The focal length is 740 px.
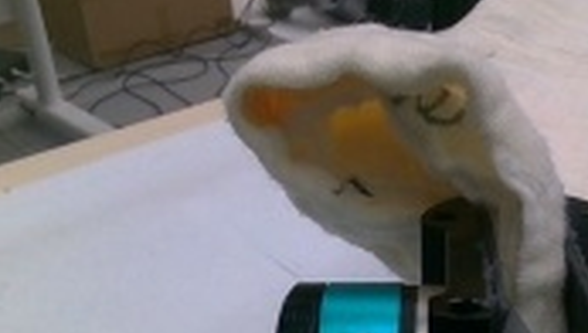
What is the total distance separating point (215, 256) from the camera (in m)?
0.385

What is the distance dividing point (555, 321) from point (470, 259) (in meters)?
0.014

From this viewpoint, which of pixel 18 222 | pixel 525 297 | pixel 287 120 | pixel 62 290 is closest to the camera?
pixel 525 297

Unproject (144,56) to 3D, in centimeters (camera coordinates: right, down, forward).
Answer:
(-46.1, -35.0, 253.8)

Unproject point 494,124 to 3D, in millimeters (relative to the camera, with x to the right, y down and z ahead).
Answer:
(26, -6, 94)

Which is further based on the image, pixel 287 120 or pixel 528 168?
pixel 287 120

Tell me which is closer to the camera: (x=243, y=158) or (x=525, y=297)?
(x=525, y=297)

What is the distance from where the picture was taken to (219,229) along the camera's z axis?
1.334 feet

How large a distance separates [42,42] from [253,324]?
69.95 inches

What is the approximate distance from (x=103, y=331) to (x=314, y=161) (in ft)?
0.804

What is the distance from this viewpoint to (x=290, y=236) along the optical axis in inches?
15.61

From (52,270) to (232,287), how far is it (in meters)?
0.092

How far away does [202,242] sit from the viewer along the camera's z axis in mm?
397

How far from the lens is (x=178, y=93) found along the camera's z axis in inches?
89.92

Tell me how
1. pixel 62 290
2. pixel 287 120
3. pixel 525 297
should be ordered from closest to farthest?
pixel 525 297, pixel 287 120, pixel 62 290

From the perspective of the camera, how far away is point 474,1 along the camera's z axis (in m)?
1.462

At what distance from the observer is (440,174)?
0.108 metres

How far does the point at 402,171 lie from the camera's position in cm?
11.8

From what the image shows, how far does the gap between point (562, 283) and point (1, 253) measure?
1.191 feet

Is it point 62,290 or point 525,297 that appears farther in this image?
point 62,290

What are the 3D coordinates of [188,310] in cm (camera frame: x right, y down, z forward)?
(-4.6, 6.7, 34.8)

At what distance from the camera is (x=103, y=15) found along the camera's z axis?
2406mm
